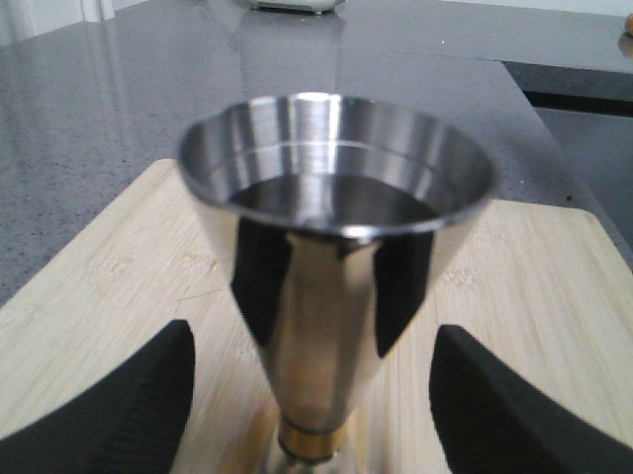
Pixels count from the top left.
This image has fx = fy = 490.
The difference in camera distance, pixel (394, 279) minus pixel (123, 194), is -21.7 cm.
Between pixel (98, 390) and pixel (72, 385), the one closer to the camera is pixel (98, 390).
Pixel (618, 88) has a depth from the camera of 69.0 cm.
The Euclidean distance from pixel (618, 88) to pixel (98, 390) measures 79.0 cm.
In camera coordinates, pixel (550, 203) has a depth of 34.4 cm.
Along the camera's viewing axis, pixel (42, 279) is 21.5 cm out.
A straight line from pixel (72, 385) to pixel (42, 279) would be 6.4 cm long.
